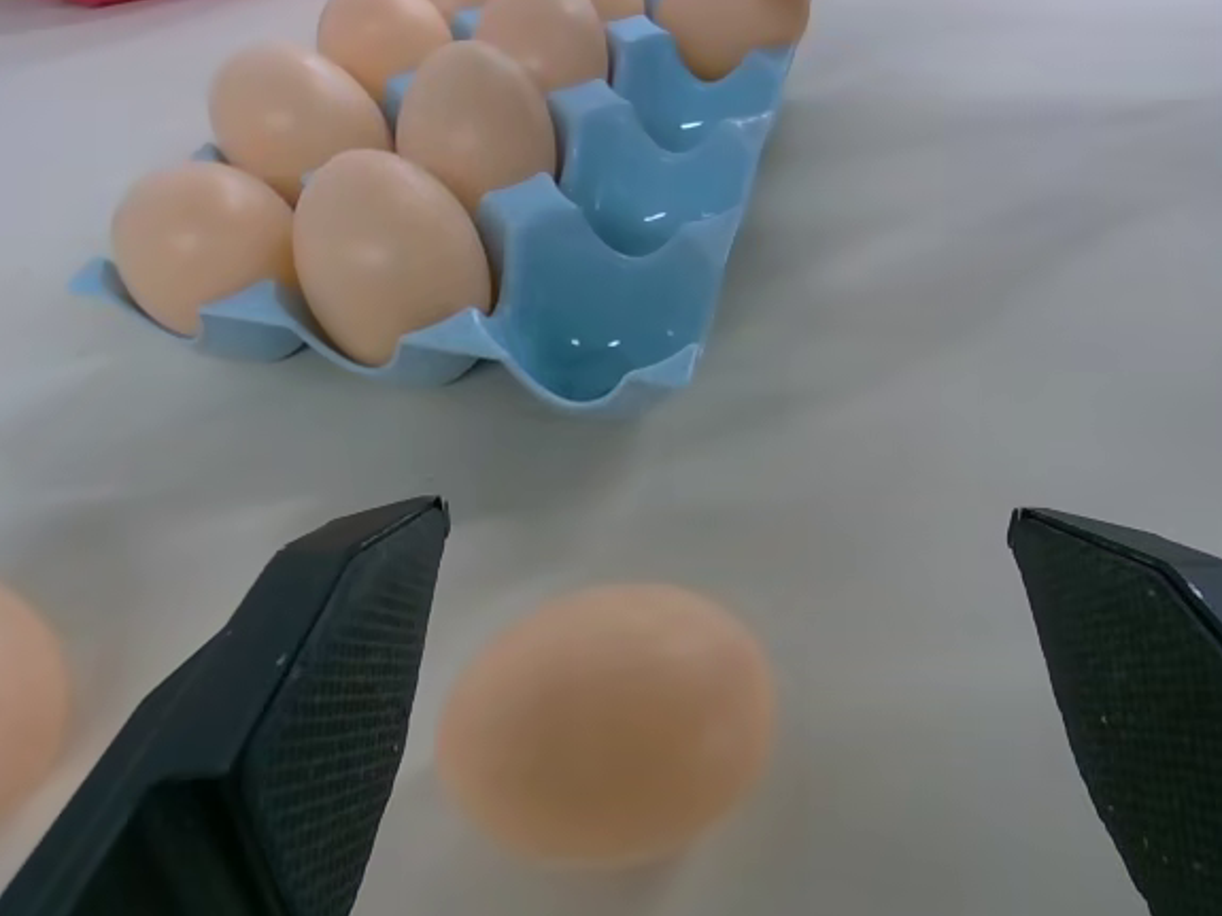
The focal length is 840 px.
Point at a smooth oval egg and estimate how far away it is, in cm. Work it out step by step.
Location: (200, 230)
Endpoints: (121, 278), (284, 200)
Size in pixels = √((284 − 121)² + (278 − 200)²) = 181 px
Real size ≈ 3.8 cm
Distance = focal length × real size ÷ size in pixels = 840 × 3.8 ÷ 181 = 17.6 cm
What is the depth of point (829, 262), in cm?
24.1
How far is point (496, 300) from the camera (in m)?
0.192
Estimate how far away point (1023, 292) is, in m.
0.227
